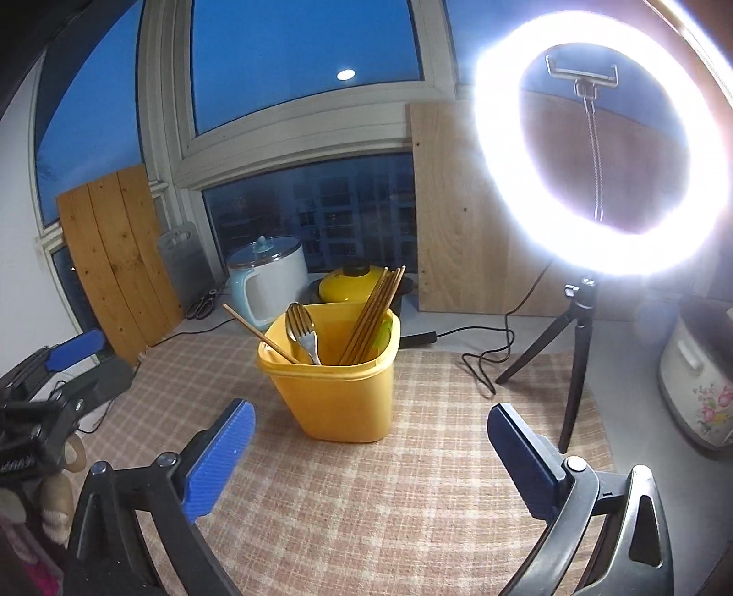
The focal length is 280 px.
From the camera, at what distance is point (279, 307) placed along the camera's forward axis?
1.814 ft

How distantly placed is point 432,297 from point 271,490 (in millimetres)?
440

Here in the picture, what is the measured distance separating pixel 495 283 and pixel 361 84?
0.482 metres

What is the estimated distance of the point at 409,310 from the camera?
57.9cm

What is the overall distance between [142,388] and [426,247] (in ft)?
2.117

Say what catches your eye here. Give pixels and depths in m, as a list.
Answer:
- metal fork (308, 342): 0.345 m
- spoon (293, 321): 0.337 m

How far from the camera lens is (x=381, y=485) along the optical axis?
27.7cm

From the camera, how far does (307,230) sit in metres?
0.670

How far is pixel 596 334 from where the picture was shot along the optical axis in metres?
0.432

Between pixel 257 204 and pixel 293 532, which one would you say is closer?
pixel 293 532

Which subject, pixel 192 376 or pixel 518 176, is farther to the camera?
pixel 192 376

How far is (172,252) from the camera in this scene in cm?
60.7

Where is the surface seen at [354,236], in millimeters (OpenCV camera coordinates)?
(-35, -193, 653)

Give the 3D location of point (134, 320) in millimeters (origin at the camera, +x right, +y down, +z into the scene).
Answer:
(-563, 5, 503)

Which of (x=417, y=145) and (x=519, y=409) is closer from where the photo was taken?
(x=519, y=409)

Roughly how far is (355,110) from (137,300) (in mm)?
643

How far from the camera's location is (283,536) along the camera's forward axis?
225mm

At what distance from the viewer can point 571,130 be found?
1.064 ft
